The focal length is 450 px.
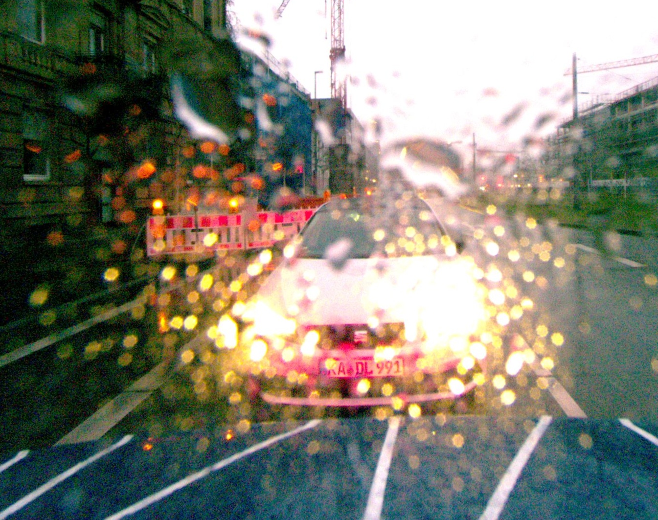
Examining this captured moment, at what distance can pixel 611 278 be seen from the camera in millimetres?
7006

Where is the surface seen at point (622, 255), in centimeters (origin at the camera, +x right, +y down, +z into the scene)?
(644, -8, 892)

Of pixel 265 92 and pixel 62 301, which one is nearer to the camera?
pixel 62 301

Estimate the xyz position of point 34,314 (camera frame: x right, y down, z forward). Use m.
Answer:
(-4.10, 0.68, 7.35)

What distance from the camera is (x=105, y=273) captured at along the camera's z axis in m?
10.3

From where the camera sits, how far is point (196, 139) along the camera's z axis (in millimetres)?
21146

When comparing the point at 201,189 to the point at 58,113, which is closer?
the point at 58,113

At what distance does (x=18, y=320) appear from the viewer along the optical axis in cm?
707

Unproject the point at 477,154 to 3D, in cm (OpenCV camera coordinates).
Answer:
(2265, -1583, 6292)

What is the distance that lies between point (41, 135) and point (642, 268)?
14.7m

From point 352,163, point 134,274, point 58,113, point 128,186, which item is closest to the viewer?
point 134,274

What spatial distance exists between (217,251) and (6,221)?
4927 millimetres

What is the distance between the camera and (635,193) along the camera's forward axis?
4756 centimetres

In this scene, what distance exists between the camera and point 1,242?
1176 centimetres

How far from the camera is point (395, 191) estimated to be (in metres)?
18.8

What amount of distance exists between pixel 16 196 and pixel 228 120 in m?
13.9

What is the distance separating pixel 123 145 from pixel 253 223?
752 centimetres

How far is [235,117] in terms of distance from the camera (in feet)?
83.2

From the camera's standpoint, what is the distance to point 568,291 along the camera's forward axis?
20.9ft

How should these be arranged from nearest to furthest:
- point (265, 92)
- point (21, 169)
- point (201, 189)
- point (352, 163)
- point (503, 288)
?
1. point (503, 288)
2. point (21, 169)
3. point (201, 189)
4. point (265, 92)
5. point (352, 163)

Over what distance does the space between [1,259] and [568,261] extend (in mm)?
12500

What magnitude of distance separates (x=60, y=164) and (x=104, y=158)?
3.05 meters

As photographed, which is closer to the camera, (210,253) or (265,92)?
(210,253)
